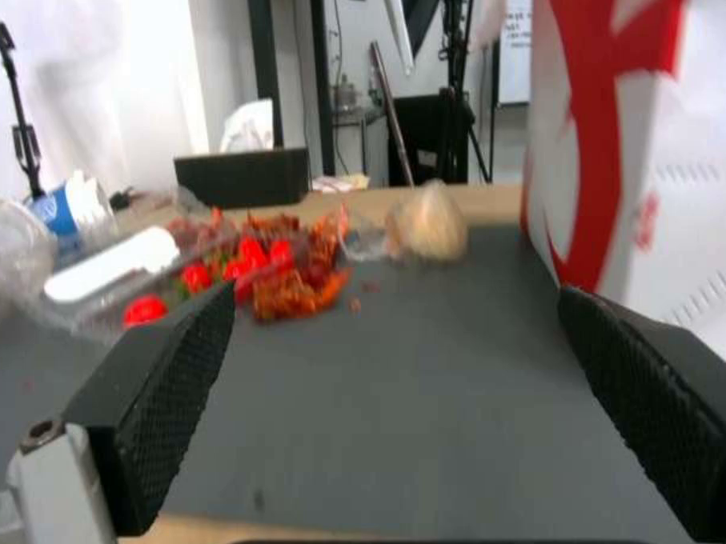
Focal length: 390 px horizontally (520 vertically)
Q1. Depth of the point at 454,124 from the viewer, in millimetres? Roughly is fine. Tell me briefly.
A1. 2055 mm or so.

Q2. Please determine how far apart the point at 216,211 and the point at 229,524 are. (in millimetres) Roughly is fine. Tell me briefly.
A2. Best guess: 366 mm.

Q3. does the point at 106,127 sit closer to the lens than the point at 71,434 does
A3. No

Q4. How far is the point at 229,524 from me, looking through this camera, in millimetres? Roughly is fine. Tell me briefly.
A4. Depth: 174 mm.

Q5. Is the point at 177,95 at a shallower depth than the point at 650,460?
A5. No

